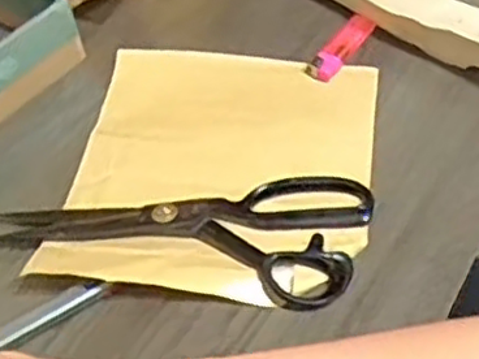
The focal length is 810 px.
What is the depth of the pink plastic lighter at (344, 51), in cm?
65.4
